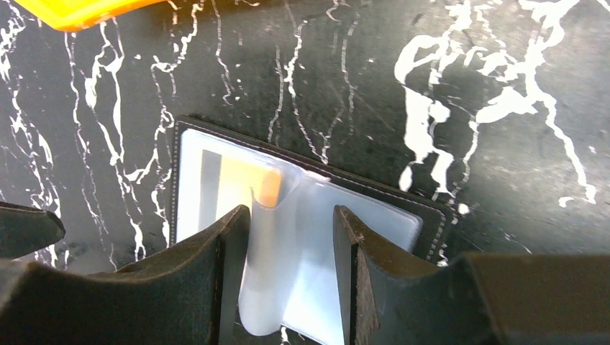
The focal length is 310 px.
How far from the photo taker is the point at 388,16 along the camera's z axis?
0.416ft

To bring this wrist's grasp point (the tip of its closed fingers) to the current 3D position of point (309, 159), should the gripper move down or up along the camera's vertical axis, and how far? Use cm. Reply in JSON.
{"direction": "up", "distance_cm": 2.6}

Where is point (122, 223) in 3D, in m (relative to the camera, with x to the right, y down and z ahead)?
(-0.144, 0.038, 0.243)

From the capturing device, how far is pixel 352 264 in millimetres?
91

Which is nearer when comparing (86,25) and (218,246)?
(218,246)

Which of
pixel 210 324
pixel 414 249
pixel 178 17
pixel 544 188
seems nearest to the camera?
pixel 210 324

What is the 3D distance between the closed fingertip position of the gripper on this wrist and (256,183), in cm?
2.7

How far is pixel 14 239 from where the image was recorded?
0.460 ft

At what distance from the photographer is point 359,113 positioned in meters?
0.143

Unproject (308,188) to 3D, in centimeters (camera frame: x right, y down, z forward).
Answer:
(0.1, 0.7, 15.9)

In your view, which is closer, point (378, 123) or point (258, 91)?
point (378, 123)

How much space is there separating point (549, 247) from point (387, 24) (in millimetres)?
113

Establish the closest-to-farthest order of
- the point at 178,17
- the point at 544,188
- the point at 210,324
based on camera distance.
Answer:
the point at 210,324
the point at 544,188
the point at 178,17

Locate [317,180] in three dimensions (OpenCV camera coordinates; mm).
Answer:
(6, 3, 157)

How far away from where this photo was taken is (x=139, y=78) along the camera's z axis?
0.194 m

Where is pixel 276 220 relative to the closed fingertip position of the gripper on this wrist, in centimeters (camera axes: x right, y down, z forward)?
(-0.8, 0.6, 1.7)

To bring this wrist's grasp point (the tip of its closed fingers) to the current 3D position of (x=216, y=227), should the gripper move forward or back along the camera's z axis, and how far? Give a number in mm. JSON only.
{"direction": "back", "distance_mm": 39}

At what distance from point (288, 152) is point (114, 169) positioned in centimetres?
14.8

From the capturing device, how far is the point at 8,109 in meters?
0.268

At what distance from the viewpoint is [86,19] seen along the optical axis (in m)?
0.155

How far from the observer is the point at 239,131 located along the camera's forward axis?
0.568 feet

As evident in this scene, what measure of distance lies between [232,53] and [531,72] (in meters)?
0.132

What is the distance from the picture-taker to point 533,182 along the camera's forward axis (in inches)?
4.78

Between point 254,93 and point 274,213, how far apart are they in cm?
6.3

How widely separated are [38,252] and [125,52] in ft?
0.852

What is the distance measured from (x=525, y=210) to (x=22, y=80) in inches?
13.81
